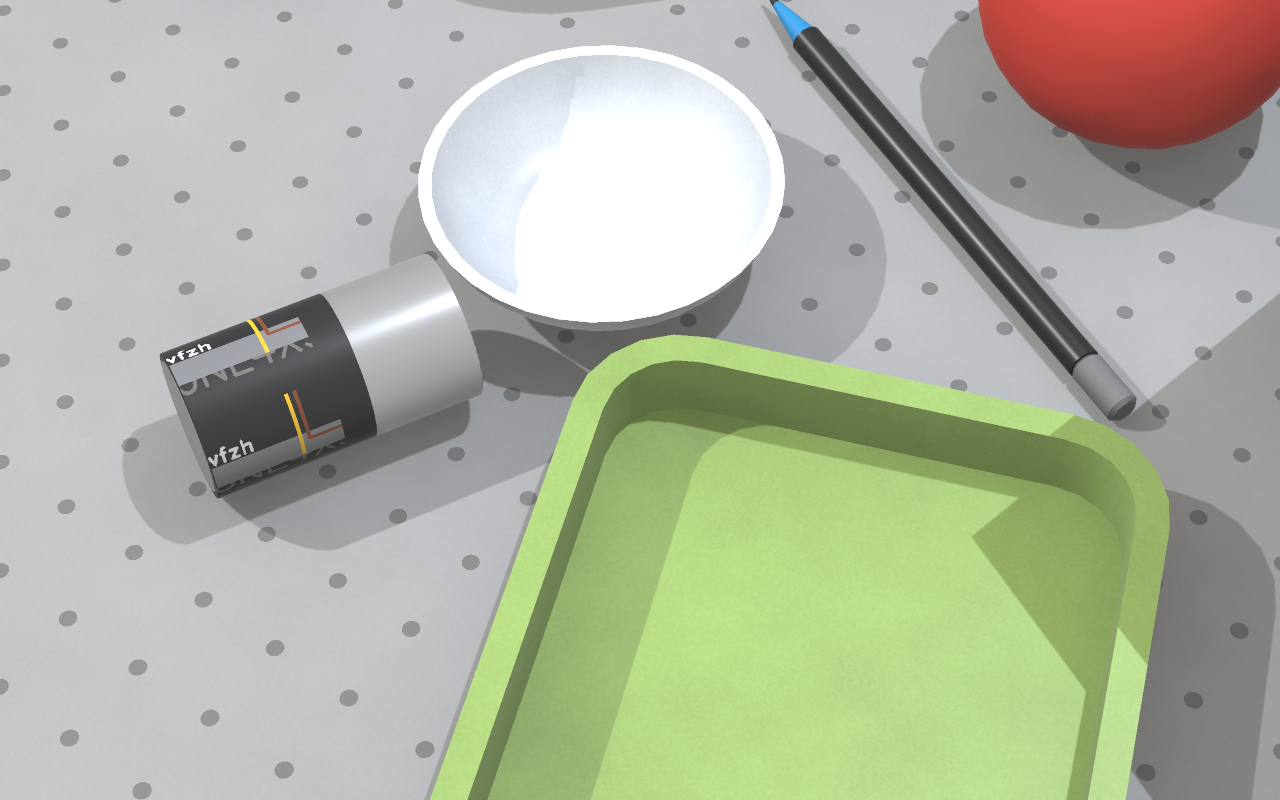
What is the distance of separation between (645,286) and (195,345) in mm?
104

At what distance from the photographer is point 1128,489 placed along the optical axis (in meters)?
0.467

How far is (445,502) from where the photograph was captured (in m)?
0.490

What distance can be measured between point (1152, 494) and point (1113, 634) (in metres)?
0.031

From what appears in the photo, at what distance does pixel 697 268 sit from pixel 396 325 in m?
0.078

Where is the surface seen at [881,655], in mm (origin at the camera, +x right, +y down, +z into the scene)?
(49, 52, 463)

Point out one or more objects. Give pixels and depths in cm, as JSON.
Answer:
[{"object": "pen", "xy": [960, 219], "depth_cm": 52.5}]

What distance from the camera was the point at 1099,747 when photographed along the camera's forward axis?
0.431 m

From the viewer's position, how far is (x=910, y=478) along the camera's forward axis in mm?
488

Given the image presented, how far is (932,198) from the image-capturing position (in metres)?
0.531

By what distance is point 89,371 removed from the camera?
511mm

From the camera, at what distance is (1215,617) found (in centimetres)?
47.1

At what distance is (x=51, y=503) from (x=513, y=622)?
11.2 centimetres

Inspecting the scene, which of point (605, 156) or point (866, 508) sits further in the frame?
point (605, 156)

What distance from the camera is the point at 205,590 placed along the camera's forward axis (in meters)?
0.477

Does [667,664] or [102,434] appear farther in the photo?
[102,434]

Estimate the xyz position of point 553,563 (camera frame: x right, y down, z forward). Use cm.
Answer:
(-1.7, 3.3, 46.1)
